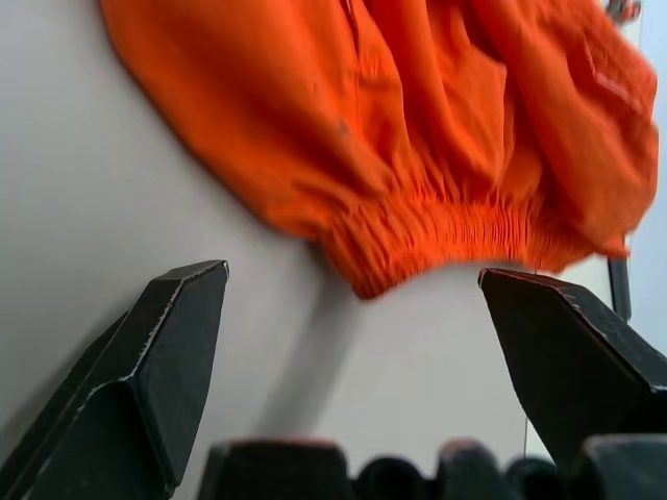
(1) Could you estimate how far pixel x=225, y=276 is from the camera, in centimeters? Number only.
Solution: 10.0
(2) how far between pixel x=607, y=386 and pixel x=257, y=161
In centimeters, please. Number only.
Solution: 8.3
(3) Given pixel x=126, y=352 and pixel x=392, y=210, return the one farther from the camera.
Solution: pixel x=392, y=210
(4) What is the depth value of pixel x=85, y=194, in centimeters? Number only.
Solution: 8.7
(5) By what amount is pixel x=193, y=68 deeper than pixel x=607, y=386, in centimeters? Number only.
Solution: 3.2
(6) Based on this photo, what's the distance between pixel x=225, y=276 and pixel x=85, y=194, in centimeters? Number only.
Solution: 3.5
